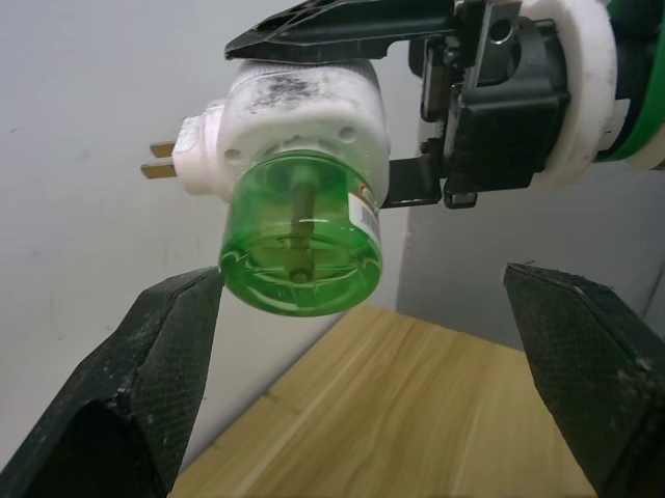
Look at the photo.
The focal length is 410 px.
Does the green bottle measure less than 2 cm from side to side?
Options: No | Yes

No

